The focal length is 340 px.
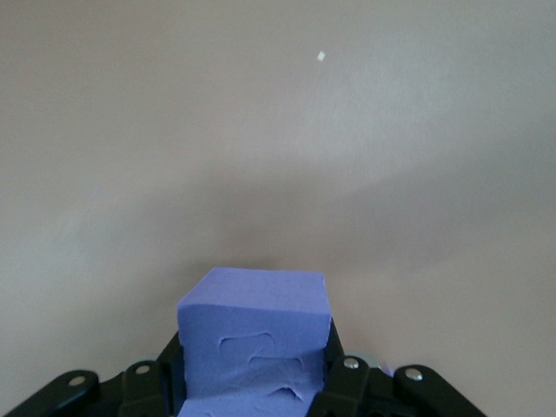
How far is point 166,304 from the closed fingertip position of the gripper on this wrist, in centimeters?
16.7

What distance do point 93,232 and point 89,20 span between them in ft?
0.577

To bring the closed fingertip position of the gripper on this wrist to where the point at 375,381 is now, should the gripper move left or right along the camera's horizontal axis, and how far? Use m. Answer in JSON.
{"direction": "right", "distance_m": 0.042}

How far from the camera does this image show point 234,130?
27.6cm

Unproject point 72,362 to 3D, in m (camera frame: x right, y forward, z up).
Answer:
(-0.196, 0.315, -0.145)

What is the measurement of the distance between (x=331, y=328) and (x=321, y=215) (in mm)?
150

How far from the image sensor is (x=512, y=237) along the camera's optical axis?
0.278 metres

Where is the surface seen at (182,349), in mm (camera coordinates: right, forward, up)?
(-38, 130, -54)

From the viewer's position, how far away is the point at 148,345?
308mm

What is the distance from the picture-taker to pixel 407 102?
0.267 meters

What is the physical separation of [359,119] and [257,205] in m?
0.109

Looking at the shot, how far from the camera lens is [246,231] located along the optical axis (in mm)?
288

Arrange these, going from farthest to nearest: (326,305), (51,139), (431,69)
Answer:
(51,139) > (431,69) > (326,305)

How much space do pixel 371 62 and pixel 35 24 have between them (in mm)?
274

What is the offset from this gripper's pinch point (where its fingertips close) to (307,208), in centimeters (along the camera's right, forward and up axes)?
(3.4, 11.9, 6.1)

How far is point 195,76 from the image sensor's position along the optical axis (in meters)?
0.272

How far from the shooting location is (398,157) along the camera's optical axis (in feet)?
0.896

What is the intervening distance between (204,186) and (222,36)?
0.121 m

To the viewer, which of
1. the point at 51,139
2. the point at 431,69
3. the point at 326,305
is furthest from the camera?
the point at 51,139

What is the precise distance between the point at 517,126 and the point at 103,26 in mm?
342

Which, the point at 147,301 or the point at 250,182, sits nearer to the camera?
the point at 250,182

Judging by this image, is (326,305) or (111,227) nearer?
(326,305)

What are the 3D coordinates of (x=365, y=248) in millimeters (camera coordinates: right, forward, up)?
(72, 285, -33)

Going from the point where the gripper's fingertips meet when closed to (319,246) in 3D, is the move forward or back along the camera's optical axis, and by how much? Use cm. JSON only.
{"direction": "forward", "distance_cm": 12.3}

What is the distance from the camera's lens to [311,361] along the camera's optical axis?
12.8 centimetres

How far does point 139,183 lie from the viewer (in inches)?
11.30
